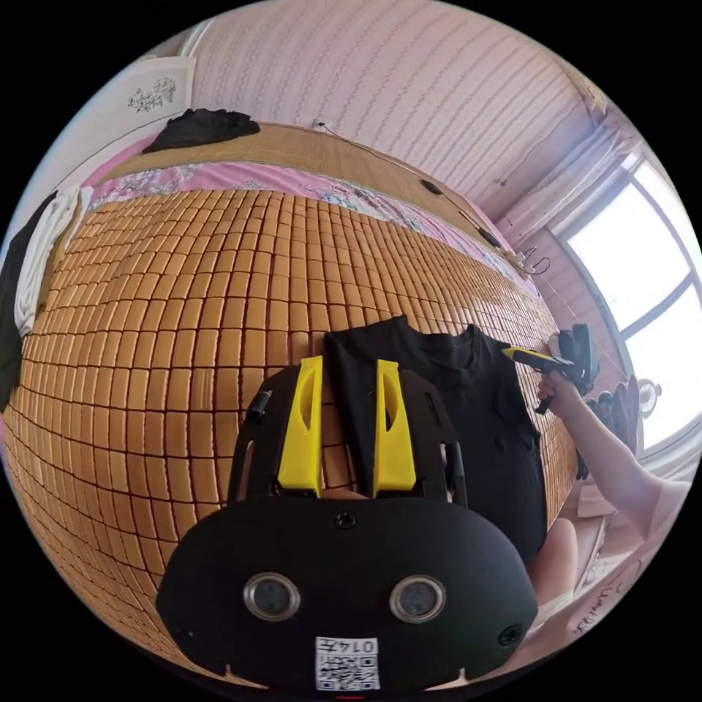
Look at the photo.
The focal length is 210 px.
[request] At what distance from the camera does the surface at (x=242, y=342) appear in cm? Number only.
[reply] 18.3
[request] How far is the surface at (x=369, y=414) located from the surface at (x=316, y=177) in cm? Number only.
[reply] 57.2
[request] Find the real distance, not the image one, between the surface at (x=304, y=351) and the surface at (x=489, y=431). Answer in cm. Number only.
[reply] 30.3
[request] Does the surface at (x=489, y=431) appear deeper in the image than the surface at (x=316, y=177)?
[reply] no
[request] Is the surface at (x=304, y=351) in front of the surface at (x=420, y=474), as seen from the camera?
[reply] no
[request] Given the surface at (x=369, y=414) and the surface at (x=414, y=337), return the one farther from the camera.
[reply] surface at (x=414, y=337)
